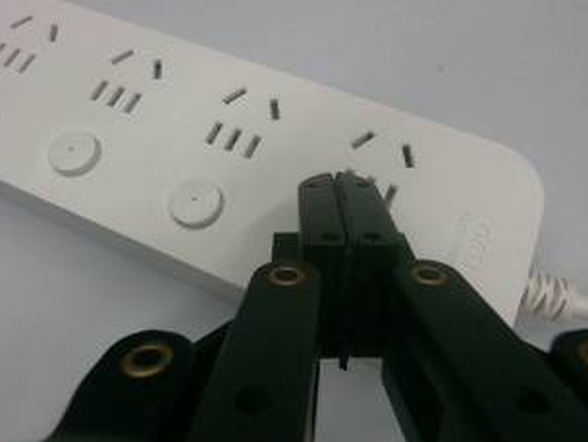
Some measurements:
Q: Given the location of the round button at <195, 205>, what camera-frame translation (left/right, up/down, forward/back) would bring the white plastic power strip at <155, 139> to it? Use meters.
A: right by 0.015, down by 0.020, back by 0.010
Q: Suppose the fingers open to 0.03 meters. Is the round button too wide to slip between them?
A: No
